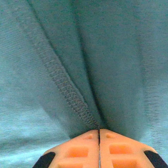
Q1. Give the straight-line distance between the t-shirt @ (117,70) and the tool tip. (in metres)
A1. 0.047

